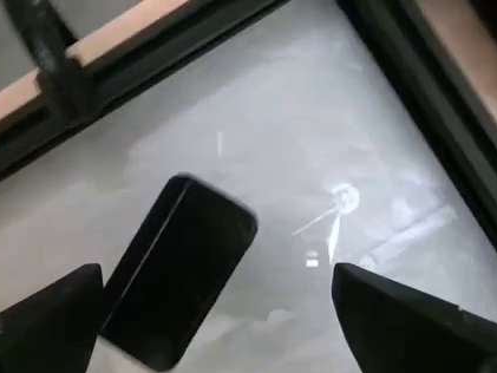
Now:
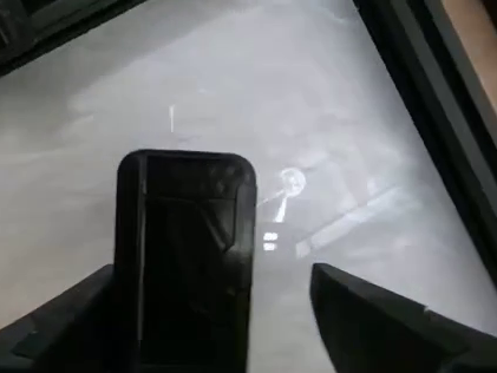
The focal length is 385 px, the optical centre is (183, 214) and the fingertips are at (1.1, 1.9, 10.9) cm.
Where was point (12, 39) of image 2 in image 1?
[82, 108]
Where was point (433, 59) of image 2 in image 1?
[442, 94]
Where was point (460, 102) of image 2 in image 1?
[472, 130]
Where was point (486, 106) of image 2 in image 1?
[496, 131]
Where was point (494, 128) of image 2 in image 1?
out of view
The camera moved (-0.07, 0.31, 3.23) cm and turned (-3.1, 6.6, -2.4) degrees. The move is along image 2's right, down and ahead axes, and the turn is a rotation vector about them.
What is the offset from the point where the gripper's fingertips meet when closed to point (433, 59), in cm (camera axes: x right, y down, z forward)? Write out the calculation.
Same point in image 1: (442, 94)
Lens distortion: small
Without the rotation = (442, 94) rotated by (3.1, -6.6, 2.4) degrees = (390, 89)
Parallax in x = 390 - 433 = -43 px
Pixels from centre = 390 - 183 = 207 px
Depth = (focal length * move right - pixels from centre * move ahead) / parallax = (385 * (-0.07) - 207 * 3.23) / (-43) = (-26.95 - 668.61) / (-43) = -695.56 / (-43) = 16.2 cm
Right of the camera: about 10.7 cm
Down from the camera: about -6.6 cm
From the fingertips = (right, down, depth) - fingertips = (10.7, -6.6, 16.2) - (1.1, 1.9, 10.9) = (9.6, -8.5, 5.3) cm
If I closed now, would that point be between the fingertips? no
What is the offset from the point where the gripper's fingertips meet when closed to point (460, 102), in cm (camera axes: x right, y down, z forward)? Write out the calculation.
Same point in image 1: (472, 130)
Lens distortion: small
Without the rotation = (472, 130) rotated by (3.1, -6.6, 2.4) degrees = (414, 126)
Parallax in x = 414 - 460 = -46 px
Pixels from centre = 414 - 183 = 231 px
Depth = (focal length * move right - pixels from centre * move ahead) / parallax = (385 * (-0.07) - 231 * 3.23) / (-46) = (-26.95 - 746.13) / (-46) = -773.08 / (-46) = 16.8 cm
Right of the camera: about 12.3 cm
Down from the camera: about -5.0 cm
From the fingertips = (right, down, depth) - fingertips = (12.3, -5.0, 16.8) - (1.1, 1.9, 10.9) = (11.2, -6.9, 5.9) cm
If I closed now, would that point be between the fingertips? no
